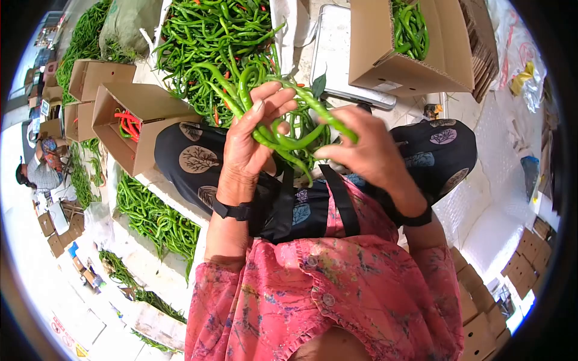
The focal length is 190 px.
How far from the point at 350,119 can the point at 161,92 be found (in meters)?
0.809

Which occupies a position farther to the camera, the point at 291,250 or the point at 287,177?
the point at 287,177

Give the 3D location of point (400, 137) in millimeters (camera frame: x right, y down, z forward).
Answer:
(273, -76, 363)

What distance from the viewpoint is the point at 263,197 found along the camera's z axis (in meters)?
0.346

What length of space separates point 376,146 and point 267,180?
0.867ft

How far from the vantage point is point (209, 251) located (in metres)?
0.306

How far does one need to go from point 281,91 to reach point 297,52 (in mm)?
490

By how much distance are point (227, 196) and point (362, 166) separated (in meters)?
0.206

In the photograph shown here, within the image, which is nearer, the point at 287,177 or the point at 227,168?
the point at 227,168

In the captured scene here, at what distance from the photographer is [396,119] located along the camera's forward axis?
0.587 m

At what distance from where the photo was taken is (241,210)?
29.6cm

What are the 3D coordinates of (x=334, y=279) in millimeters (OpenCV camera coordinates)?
(65, 139, 198)

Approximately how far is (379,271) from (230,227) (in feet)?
0.800

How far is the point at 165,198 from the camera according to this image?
53.5cm

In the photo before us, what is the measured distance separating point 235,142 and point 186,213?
1.412ft

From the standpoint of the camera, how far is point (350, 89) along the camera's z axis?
50.2cm

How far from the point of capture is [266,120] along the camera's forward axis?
27.4 cm

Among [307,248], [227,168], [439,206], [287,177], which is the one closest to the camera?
[307,248]

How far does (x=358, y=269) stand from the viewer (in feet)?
0.665

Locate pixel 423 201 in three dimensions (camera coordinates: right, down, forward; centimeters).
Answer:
(19.9, 4.4, 20.5)

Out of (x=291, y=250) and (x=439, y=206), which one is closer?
(x=291, y=250)

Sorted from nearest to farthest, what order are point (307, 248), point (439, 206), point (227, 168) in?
point (307, 248) < point (227, 168) < point (439, 206)

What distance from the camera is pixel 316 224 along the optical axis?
341 mm
